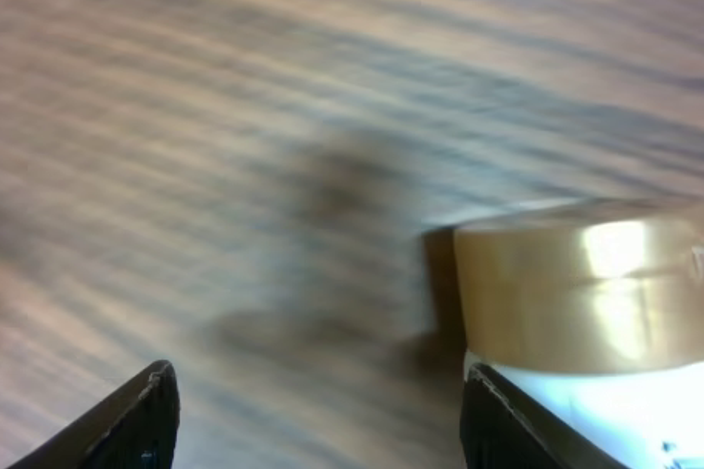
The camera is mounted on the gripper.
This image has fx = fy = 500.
Would the gold cap at pixel (594,285) be in the half of this photo touching the neighbouring image if the neighbour went on the left? Format: JSON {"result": "no"}
Which sideways direction, right or left, would bring the gripper nearer to the gold cap at pixel (594,285) as the camera sees it? Format: JSON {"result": "right"}
